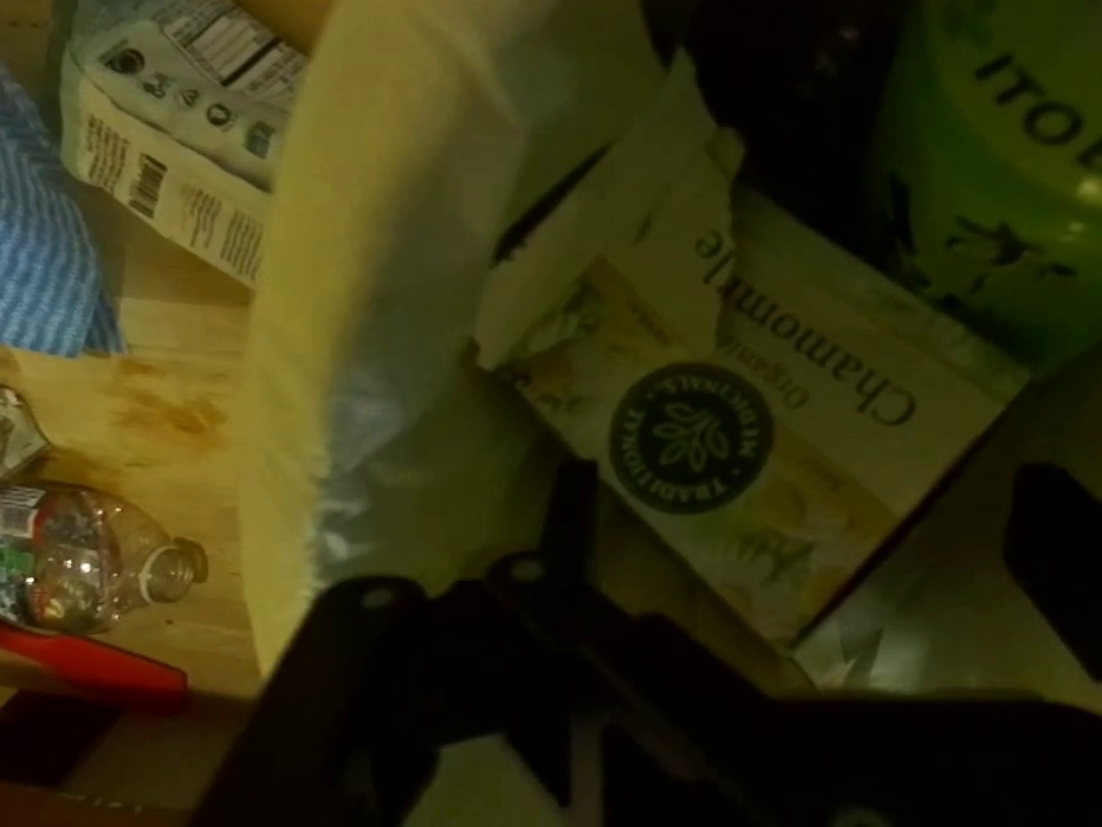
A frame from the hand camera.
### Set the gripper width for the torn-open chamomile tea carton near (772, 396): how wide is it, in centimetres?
8.2 cm

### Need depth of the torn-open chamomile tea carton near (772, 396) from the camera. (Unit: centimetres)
16.7 cm

